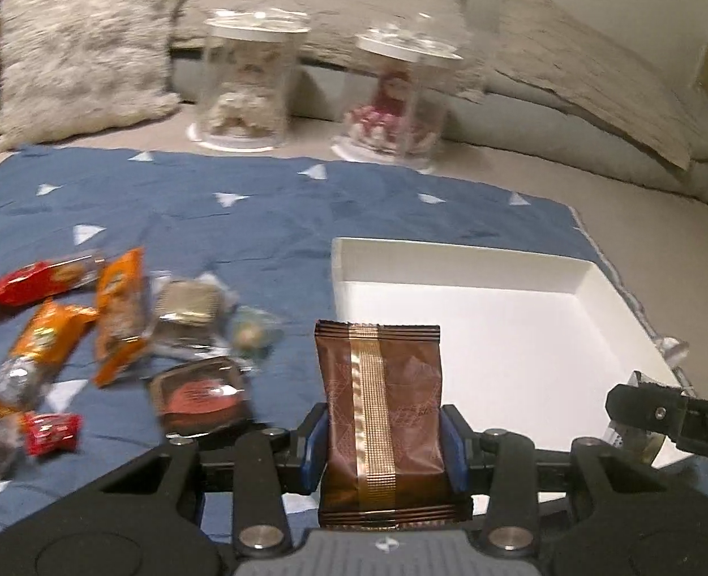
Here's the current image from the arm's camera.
- Please tell me the depth of the brown packet at (381, 412) as seen from the camera. Answer in mm. Leave out the unit.
= 131
- Please tell me the depth of point (626, 310) as seen from the camera. Answer in mm. Leave out the unit.
= 396
- Please tell me the depth of point (486, 28) as seen from the camera. Answer in mm. Leave out the unit.
= 980
- Please tell me the depth of point (454, 355) as seen from the camera. Answer in mm. Leave out the unit.
= 370
- Please tell me the depth of point (682, 207) as seen from the camera. Answer in mm. Leave out the unit.
= 962
- Please tell me the depth of point (217, 391) as seen from the camera. Answer in mm. Leave out the unit.
= 276
